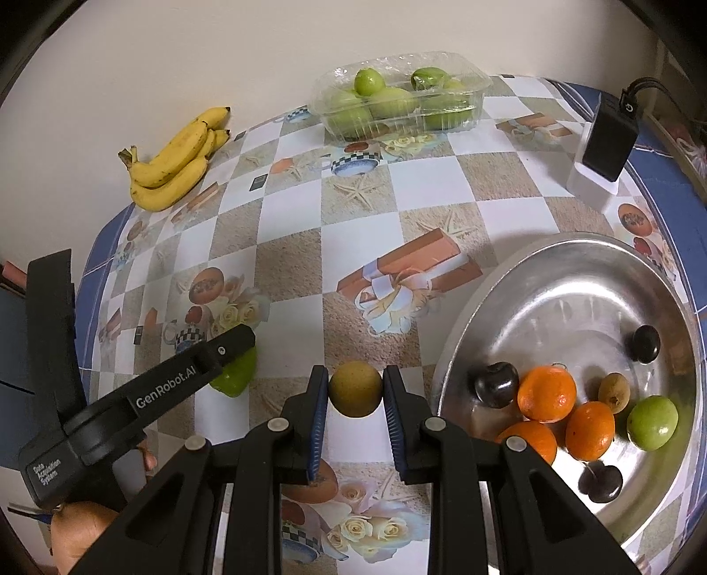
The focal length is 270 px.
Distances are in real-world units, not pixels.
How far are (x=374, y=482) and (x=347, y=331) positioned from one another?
10.4 centimetres

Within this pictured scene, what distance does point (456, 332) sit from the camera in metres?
0.13

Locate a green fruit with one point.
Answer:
[653, 423]

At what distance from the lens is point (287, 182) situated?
0.840 ft

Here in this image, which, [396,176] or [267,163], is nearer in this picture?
[396,176]

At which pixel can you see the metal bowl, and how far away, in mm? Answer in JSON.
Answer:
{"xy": [575, 274], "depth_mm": 139}

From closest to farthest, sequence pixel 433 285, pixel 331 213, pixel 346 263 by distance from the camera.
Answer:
pixel 433 285
pixel 346 263
pixel 331 213

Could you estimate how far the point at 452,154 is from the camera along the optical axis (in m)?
0.21

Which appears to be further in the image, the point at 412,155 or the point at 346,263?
the point at 412,155

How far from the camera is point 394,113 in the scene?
8.23 inches

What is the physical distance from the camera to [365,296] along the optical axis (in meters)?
0.19

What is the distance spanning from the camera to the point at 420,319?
174 millimetres

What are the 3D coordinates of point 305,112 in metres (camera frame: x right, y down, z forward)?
(-0.066, -0.275, 0.314)

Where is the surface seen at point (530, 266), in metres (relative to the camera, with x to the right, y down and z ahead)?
(0.108, -0.023, 0.138)

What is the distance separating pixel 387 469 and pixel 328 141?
12.52 inches

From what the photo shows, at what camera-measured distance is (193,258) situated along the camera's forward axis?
26.5cm

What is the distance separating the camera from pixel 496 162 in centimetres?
19.8

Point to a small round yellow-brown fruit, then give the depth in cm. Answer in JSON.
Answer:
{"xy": [356, 392], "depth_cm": 11.0}

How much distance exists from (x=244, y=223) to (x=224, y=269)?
53 millimetres

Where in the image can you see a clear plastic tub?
(398, 102)

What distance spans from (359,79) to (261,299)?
280 mm
